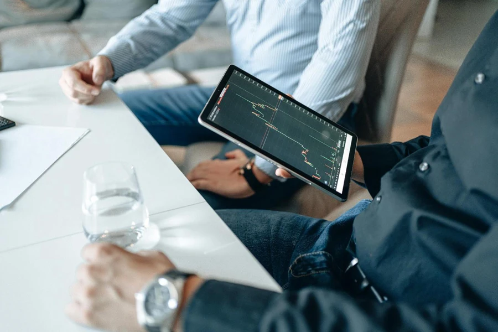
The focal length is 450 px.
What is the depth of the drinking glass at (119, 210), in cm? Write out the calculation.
Edges: (122, 162), (122, 247)
Physical size ≈ 11.0 cm
Size in the image = 247 − 162 = 85 px
Distance from the camera = focal length × physical size / size in the image = 450 × 11.0 / 85 = 58.2 cm
